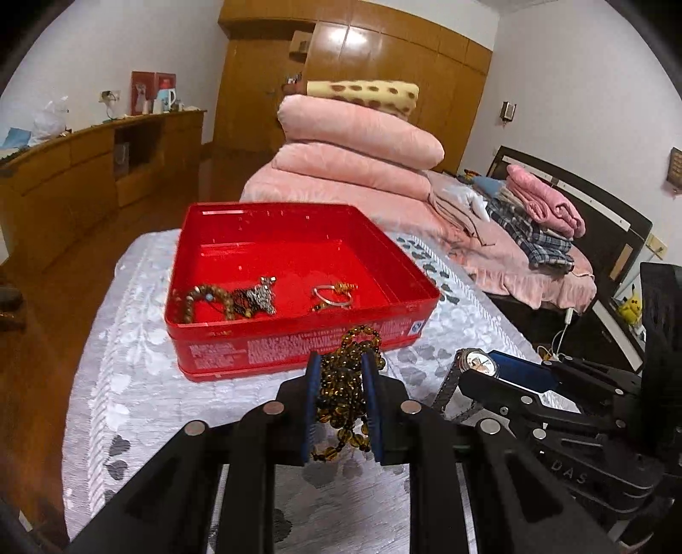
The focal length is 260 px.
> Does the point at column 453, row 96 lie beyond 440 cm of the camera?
no
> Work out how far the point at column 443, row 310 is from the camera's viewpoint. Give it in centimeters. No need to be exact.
about 34 cm
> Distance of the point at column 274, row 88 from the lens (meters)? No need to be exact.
about 2.69 m
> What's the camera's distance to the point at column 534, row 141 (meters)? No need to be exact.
about 1.67 m
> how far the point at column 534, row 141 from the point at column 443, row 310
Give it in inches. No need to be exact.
about 102 in
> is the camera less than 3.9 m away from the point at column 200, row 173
yes
